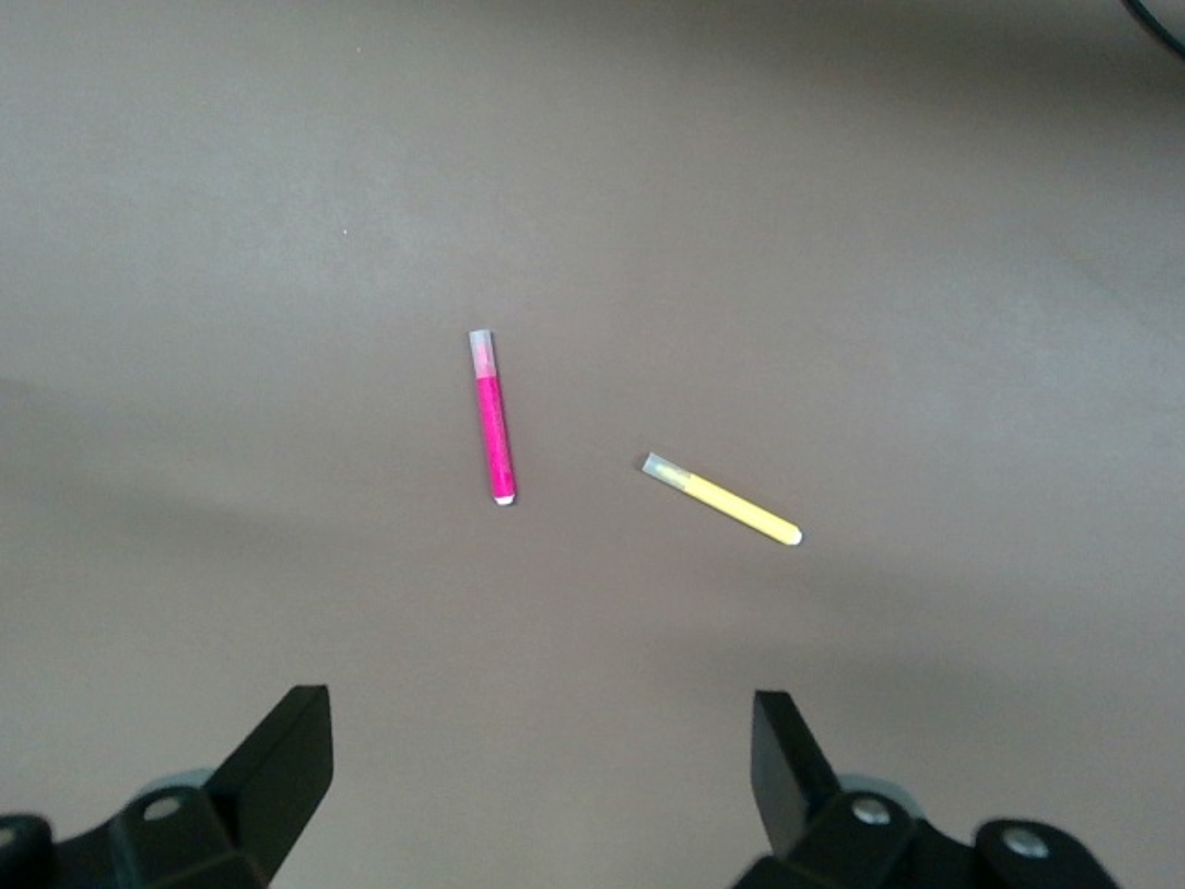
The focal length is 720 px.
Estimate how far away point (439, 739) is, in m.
0.580
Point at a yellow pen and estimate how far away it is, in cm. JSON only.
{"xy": [663, 471], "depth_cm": 54.6}
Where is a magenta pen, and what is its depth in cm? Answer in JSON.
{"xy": [478, 338], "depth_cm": 53.9}
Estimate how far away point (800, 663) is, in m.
0.565
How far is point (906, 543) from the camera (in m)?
0.553
